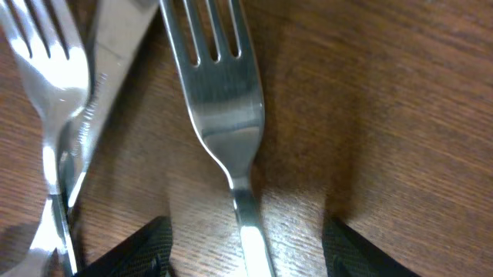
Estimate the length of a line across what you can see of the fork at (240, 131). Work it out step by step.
Actual span ≈ 2.3 cm
Edge pixels: (201, 142), (263, 126)
Apparent span = √((263 − 201)² + (142 − 126)²) = 64 px
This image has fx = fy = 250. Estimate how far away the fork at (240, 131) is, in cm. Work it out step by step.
Distance = focal length × actual span / apparent span = 250 × 2.3 / 64 = 9.0 cm
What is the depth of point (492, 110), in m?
0.088
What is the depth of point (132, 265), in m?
0.066
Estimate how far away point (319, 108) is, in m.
0.088
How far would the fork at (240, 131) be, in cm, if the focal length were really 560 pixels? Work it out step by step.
Distance = focal length × actual span / apparent span = 560 × 2.3 / 64 = 20.1 cm
